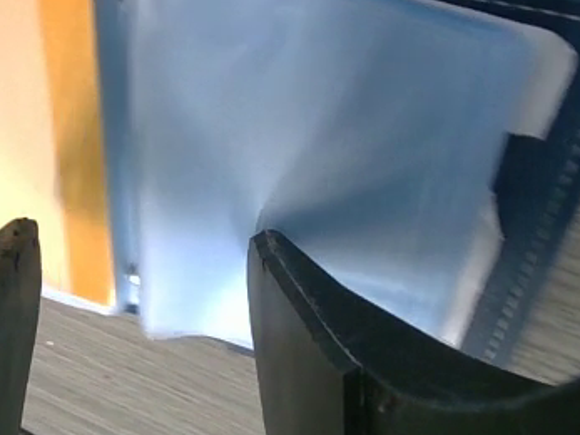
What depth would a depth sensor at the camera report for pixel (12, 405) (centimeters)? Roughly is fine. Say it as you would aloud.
Twelve centimetres.

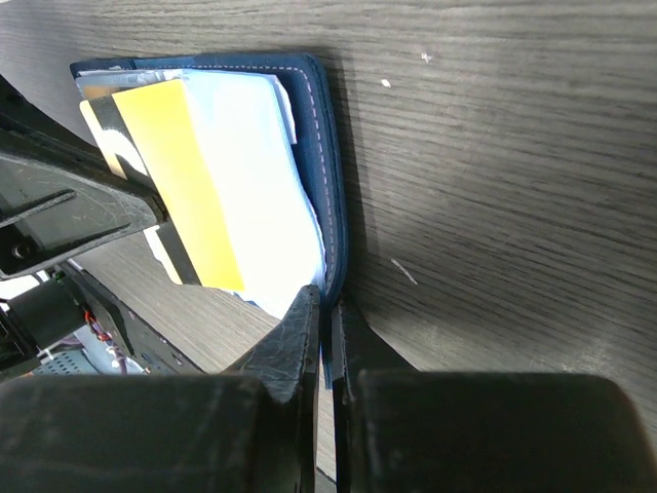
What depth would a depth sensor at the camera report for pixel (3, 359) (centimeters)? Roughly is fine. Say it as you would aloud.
Forty-one centimetres.

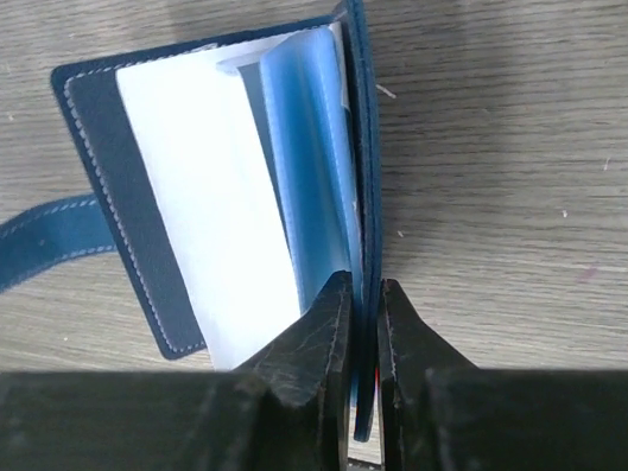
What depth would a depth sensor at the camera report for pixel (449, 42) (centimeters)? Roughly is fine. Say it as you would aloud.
Fifteen centimetres.

